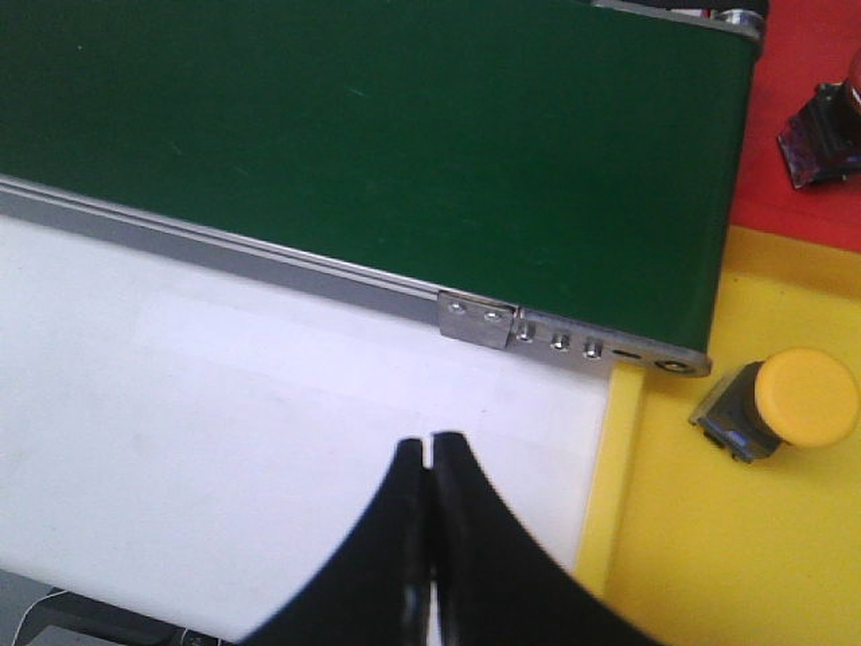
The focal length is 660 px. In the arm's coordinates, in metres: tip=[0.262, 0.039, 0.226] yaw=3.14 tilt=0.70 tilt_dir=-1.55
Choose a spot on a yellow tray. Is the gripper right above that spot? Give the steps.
Yellow tray: pixel (709, 548)
Going straight down, the gripper lands at: (450, 522)
Offset right in the image ≈ 0.118 m
Offset up in the image ≈ -0.013 m
Image right, in the arm's axes = (cos(yaw), sin(yaw)) = (cos(3.14), sin(3.14)) = (-1.000, 0.002)
Image up, in the arm's axes = (-sin(yaw), cos(yaw)) = (-0.002, -1.000)
Move = offset right × image right + offset up × image up = 0.118 × (-1.000, 0.002) + (-0.013) × (-0.002, -1.000) = (-0.118, 0.013) m
Goal = tip + move = (0.262, 0.039) + (-0.118, 0.013) = (0.144, 0.052) m
Distance to move = √((-0.118)² + 0.013²) = 0.119 m
Lined up (within 0.02 m)? 0.119 ≥ 0.02, so no
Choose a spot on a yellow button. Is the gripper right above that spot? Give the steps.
Yellow button: pixel (805, 390)
Going straight down, the gripper lands at: (450, 522)
Offset right in the image ≈ 0.135 m
Offset up in the image ≈ 0.043 m
Image right, in the arm's axes = (cos(yaw), sin(yaw)) = (cos(3.14), sin(3.14)) = (-1.000, 0.002)
Image up, in the arm's axes = (-sin(yaw), cos(yaw)) = (-0.002, -1.000)
Move = offset right × image right + offset up × image up = 0.135 × (-1.000, 0.002) + 0.043 × (-0.002, -1.000) = (-0.135, -0.043) m
Goal = tip + move = (0.262, 0.039) + (-0.135, -0.043) = (0.127, -0.004) m
Distance to move = √((-0.135)² + (-0.043)²) = 0.142 m
Lined up (within 0.02 m)? 0.142 ≥ 0.02, so no
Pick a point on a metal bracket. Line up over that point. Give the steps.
Metal bracket: pixel (474, 319)
Going straight down, the gripper lands at: (450, 522)
Offset right in the image ≈ 0.013 m
Offset up in the image ≈ 0.083 m
Image right, in the arm's axes = (cos(yaw), sin(yaw)) = (cos(3.14), sin(3.14)) = (-1.000, 0.002)
Image up, in the arm's axes = (-sin(yaw), cos(yaw)) = (-0.002, -1.000)
Move = offset right × image right + offset up × image up = 0.013 × (-1.000, 0.002) + 0.083 × (-0.002, -1.000) = (-0.013, -0.083) m
Goal = tip + move = (0.262, 0.039) + (-0.013, -0.083) = (0.249, -0.044) m
Distance to move = √((-0.013)² + (-0.083)²) = 0.084 m
Lined up before moving (within 0.02 m)? 0.084 ≥ 0.02, so no
